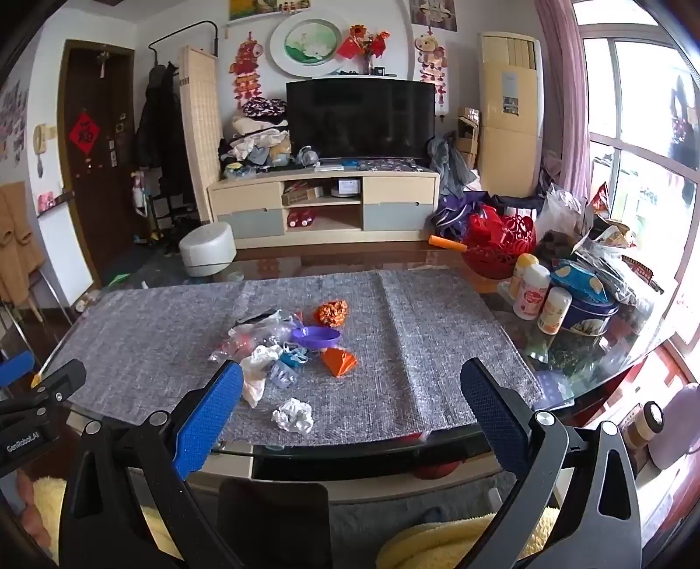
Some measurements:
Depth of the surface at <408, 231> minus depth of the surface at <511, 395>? Roughly 1.65 meters farther from the camera.
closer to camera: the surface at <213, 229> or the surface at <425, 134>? It's the surface at <213, 229>.
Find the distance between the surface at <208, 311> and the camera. About 0.51 meters.
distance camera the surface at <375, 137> Looks like 1.75 meters.
